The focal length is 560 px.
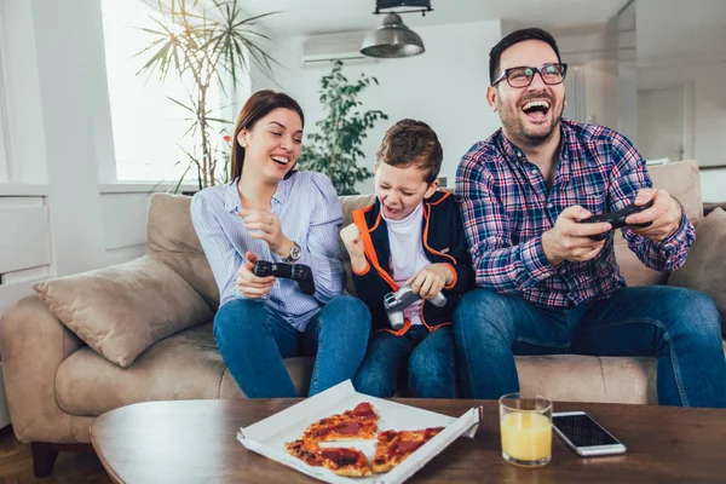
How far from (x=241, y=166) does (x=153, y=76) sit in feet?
7.17

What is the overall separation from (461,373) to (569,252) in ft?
1.25

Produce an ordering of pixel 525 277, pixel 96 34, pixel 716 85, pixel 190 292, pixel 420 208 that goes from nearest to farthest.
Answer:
1. pixel 525 277
2. pixel 420 208
3. pixel 190 292
4. pixel 96 34
5. pixel 716 85

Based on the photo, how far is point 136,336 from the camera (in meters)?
1.56

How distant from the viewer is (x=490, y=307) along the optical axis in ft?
4.34

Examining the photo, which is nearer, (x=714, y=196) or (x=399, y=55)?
(x=399, y=55)

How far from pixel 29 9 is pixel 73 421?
1.51 m

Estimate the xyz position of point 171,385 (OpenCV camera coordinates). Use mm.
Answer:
(-520, 389, 1521)

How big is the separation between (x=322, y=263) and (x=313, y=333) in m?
0.19

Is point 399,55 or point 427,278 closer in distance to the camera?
point 427,278

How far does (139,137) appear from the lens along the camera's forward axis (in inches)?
133

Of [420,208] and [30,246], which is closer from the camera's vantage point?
[420,208]

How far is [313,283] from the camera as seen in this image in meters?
1.52

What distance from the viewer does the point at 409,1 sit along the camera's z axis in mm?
3672

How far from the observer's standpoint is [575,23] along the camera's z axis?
5605mm

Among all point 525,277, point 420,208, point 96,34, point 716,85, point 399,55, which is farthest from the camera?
point 716,85

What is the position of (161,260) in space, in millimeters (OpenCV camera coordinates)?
(-721, 67, 2008)

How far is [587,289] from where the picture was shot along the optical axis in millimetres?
1439

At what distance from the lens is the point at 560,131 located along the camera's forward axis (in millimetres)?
1545

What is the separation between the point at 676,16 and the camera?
15.5ft

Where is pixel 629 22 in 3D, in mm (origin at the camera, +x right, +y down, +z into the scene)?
(2420, -1992, 5090)

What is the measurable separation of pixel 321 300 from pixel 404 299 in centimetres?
26

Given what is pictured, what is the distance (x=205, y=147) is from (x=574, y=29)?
14.9 ft
